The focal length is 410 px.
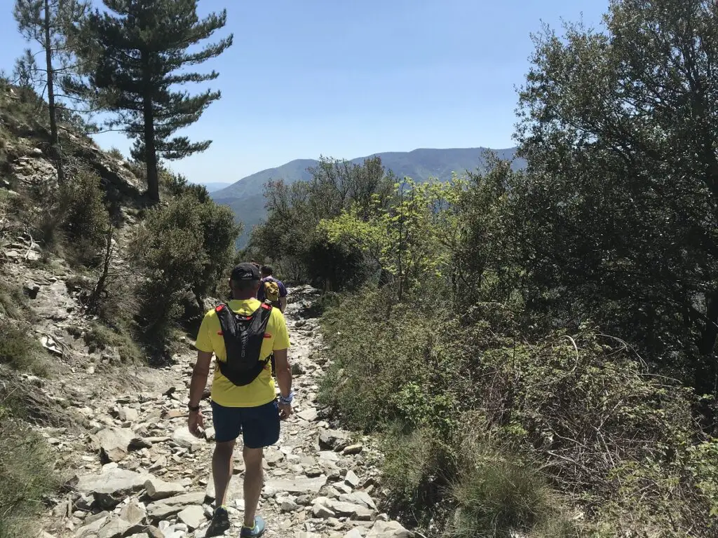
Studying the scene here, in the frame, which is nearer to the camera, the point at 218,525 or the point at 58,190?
the point at 218,525

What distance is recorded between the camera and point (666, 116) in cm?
776

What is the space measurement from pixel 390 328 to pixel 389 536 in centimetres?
545

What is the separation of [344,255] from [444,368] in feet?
53.9

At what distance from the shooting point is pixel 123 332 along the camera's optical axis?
888 cm

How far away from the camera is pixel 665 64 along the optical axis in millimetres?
8031

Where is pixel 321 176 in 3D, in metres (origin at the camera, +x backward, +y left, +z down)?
(-30.86, 2.79, -6.86)

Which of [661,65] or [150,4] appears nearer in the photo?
[661,65]

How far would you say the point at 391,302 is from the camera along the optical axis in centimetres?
1168

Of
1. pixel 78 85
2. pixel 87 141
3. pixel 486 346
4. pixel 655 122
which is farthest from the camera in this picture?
pixel 87 141

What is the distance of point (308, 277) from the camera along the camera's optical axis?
2491cm

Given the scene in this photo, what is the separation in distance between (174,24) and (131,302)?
14.8 m

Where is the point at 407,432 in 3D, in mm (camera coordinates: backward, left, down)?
(-5441, -640, 2149)

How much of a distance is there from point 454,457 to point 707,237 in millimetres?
7209

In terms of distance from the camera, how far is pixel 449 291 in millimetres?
10602

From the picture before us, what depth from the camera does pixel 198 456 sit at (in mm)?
5363

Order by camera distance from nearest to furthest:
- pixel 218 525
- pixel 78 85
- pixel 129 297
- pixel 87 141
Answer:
pixel 218 525 → pixel 129 297 → pixel 78 85 → pixel 87 141

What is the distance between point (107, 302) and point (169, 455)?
5184 mm

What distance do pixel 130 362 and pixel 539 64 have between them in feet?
37.1

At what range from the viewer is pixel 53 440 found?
512cm

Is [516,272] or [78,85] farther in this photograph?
[78,85]

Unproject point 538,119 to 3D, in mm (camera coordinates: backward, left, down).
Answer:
(-9891, -4291, -3572)

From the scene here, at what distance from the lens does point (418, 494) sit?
4.13 m
